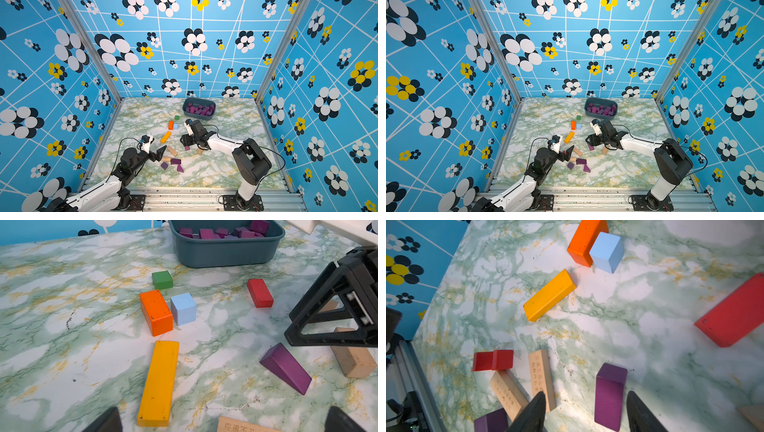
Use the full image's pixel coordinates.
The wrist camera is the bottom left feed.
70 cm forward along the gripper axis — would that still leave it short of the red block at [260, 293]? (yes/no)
no
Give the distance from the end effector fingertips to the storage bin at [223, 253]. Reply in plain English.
Distance is 34.5 cm.
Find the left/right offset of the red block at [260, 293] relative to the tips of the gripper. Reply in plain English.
About 7.3 cm right.
